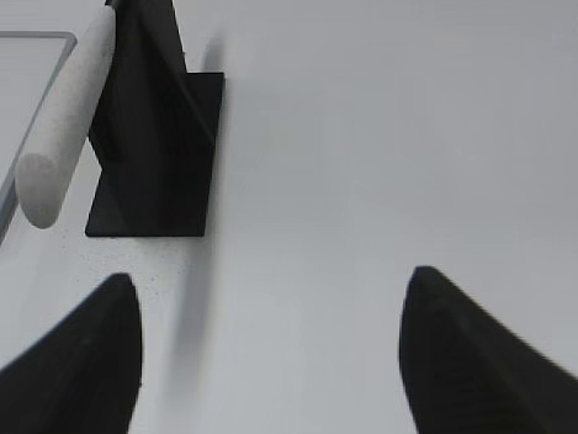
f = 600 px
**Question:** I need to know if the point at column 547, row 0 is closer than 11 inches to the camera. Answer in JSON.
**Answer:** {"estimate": false}

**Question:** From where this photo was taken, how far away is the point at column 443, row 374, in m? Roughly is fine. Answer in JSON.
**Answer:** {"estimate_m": 0.10}

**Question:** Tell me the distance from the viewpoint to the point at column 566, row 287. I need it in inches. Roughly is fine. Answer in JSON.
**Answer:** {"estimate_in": 14}

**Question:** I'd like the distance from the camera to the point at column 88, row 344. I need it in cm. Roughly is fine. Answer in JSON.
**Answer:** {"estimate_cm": 9}

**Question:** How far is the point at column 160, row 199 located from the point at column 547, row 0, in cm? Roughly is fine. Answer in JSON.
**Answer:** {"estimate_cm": 38}

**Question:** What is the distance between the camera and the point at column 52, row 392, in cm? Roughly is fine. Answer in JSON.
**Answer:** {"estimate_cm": 8}

